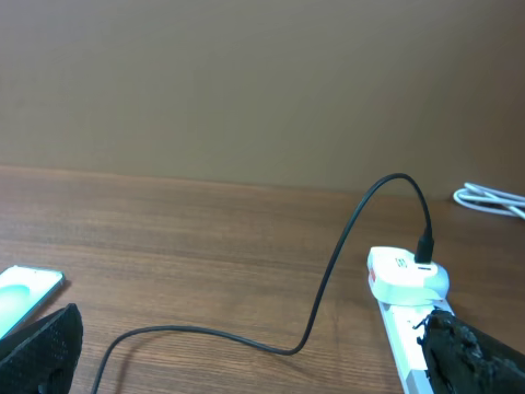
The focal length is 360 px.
Operator: How far is it, along the gripper's heading, from the fingertips to the phone @ (0,306) (cm)? Answer in a sentence.
Robot: Along the tool axis, the phone @ (0,306) sits beyond the tool tip by 19 cm.
Operator: In image terms, is the phone @ (0,306) left of the end effector? Return a boolean.
Robot: true
